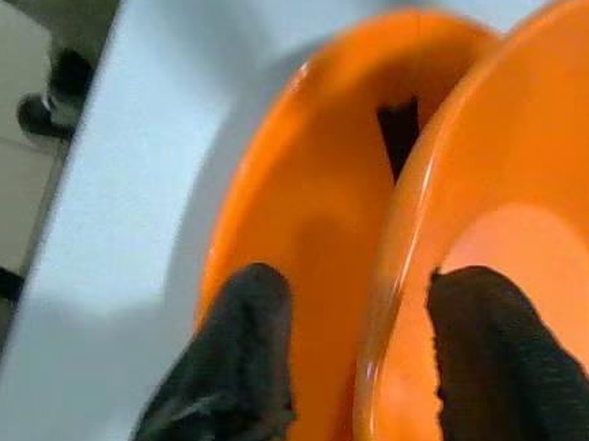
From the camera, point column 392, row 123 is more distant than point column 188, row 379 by 10.6 cm.
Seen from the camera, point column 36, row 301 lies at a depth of 13.4 cm.
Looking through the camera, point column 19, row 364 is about 13.1 cm away.
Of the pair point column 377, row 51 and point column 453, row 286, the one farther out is point column 377, row 51.
